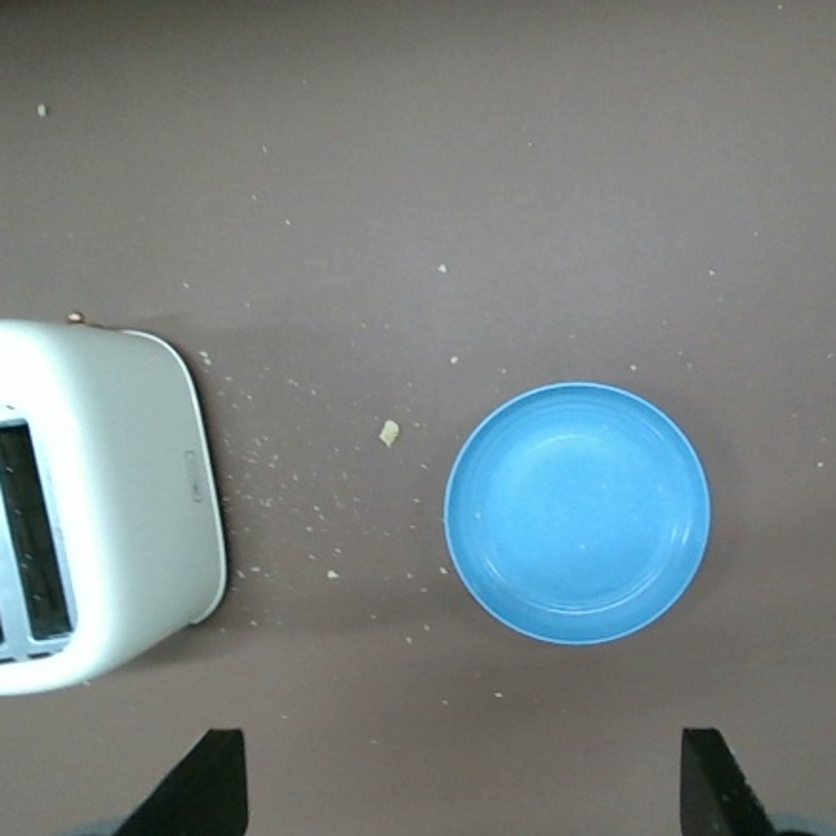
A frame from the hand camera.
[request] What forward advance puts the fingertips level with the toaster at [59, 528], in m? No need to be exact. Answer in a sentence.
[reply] Projected onto the approach axis, the distance from the fingertips to the toaster at [59, 528] comes to 0.26 metres.
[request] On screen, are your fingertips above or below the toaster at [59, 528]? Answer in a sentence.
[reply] In the image, the fingertips are below the toaster at [59, 528].
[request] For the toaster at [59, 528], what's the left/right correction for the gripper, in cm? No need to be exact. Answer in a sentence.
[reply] Relative to the jaws, the side-to-side position of the toaster at [59, 528] is 25 centimetres to the left.
